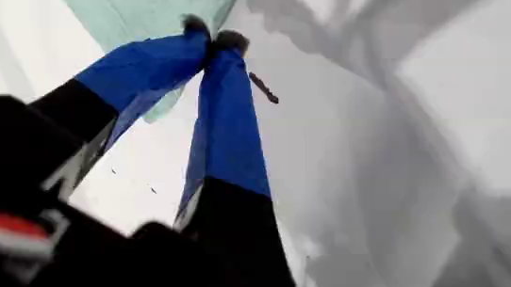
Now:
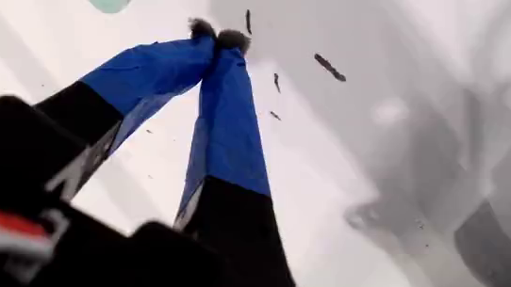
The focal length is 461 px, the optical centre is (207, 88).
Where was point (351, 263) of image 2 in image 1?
out of view
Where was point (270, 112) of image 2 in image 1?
hidden
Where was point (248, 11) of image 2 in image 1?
hidden
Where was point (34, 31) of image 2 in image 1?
[23, 75]
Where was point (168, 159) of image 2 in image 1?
[125, 209]
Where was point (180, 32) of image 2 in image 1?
hidden
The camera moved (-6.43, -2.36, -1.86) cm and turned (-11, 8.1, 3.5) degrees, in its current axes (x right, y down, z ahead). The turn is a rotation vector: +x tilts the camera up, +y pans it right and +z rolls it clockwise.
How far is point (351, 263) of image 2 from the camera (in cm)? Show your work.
Same point in image 1: out of view, so can't triangulate
Depth ≈ 25.2 cm
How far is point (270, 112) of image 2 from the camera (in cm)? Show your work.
Same point in image 1: hidden, so can't triangulate
Depth ≈ 25.0 cm
